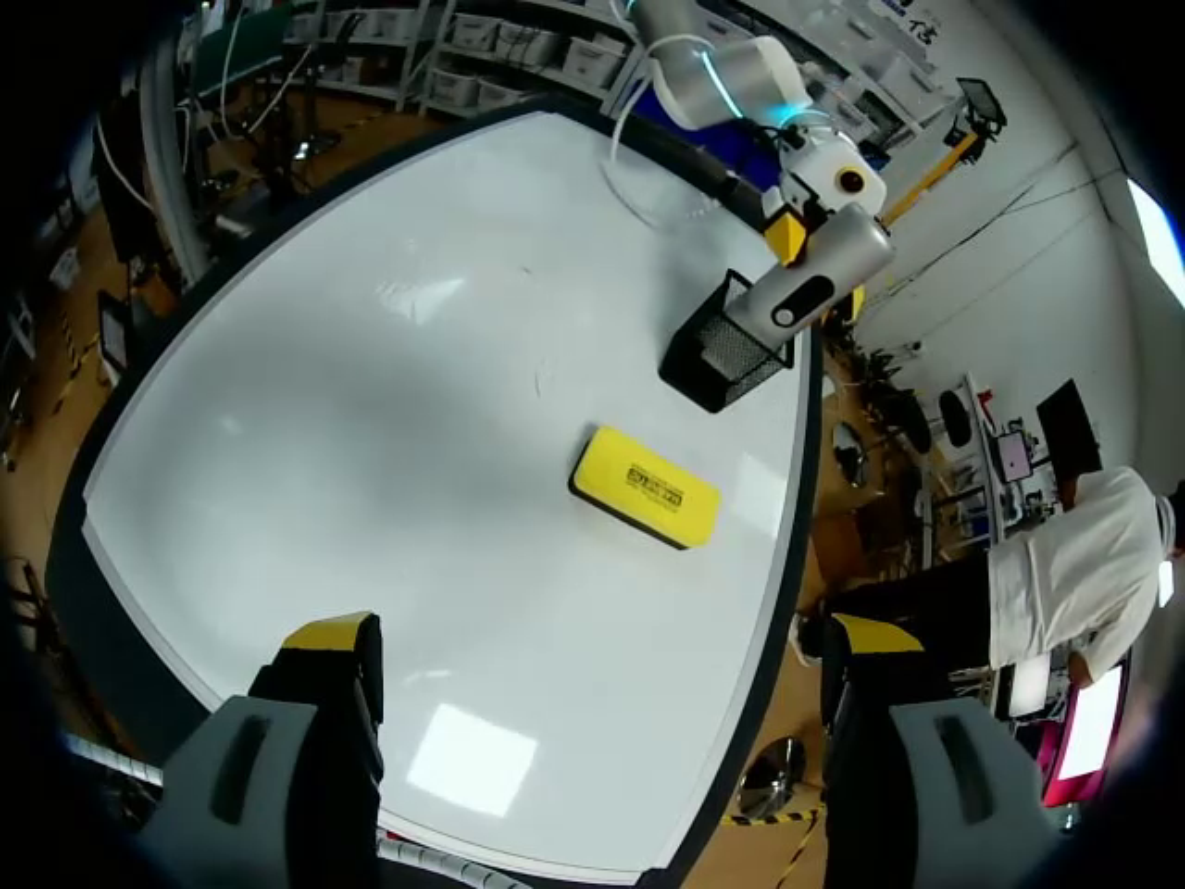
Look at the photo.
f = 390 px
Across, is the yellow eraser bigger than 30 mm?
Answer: yes
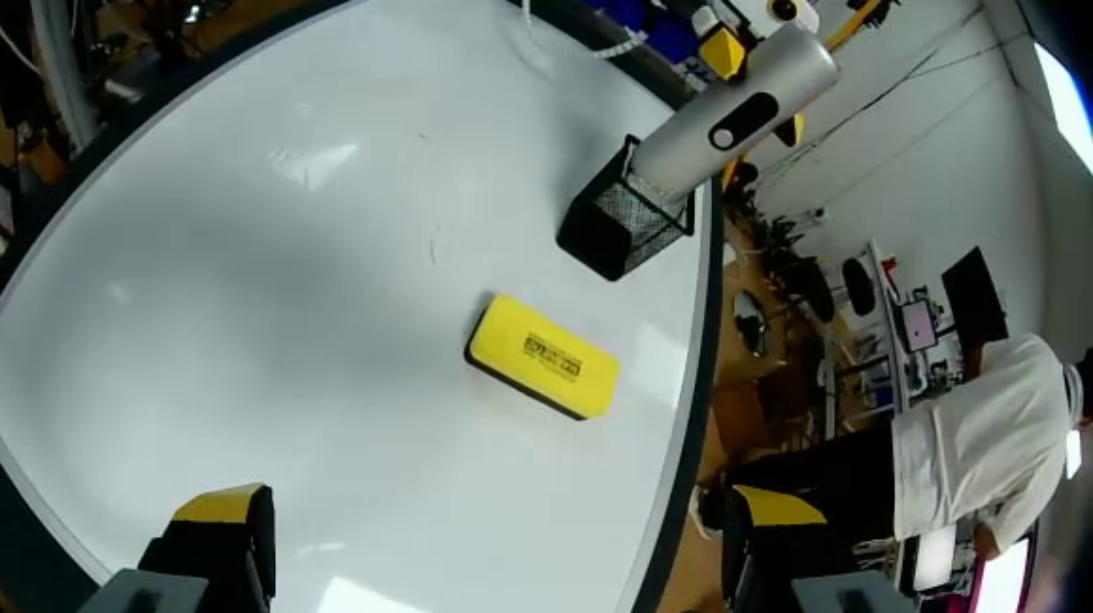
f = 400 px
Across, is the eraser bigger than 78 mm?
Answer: no
